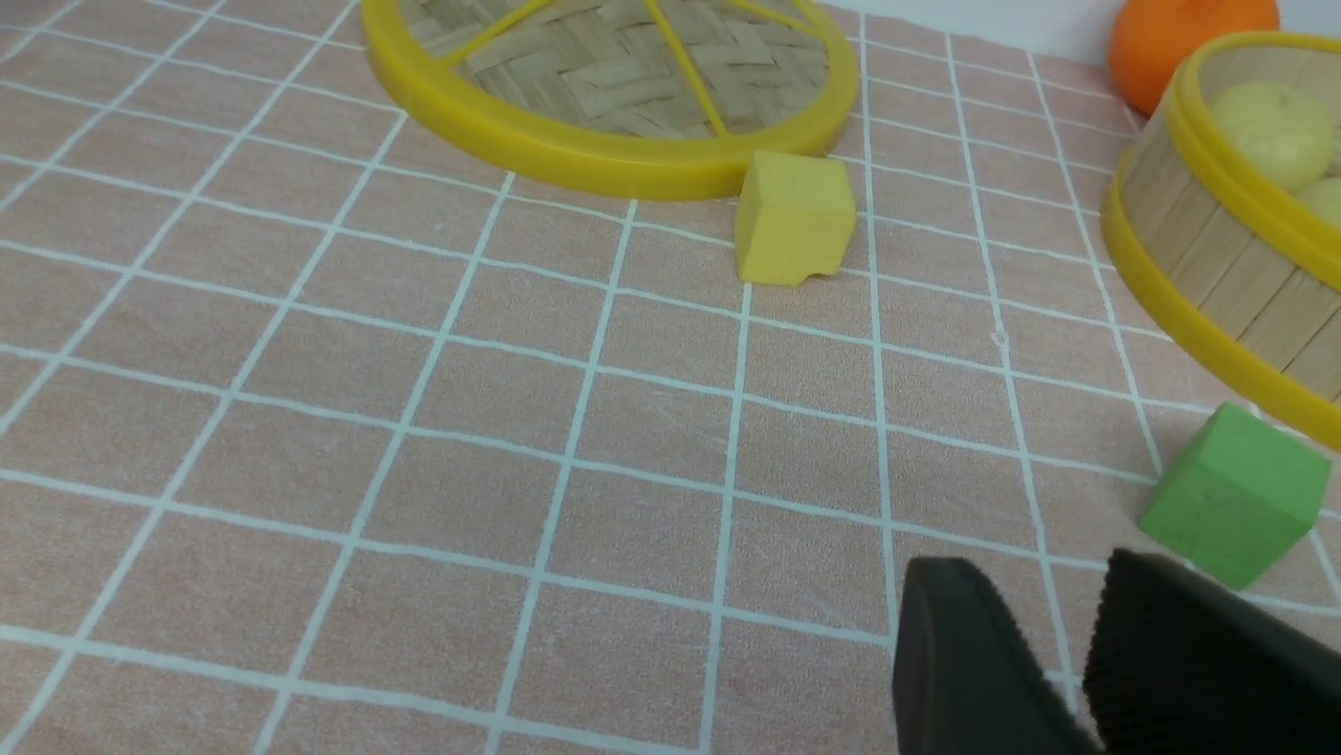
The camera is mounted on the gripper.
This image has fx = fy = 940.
The green cube located at (1236, 501) lies, in relation to the yellow cube located at (798, 208), on the right side of it in the image.
The answer for where the steamer basket located at (1227, 255) is vertically in the image relative to the green cube located at (1236, 501) is up.
Vertical direction of the yellow cube located at (798, 208) from the green cube located at (1236, 501) in the frame: up
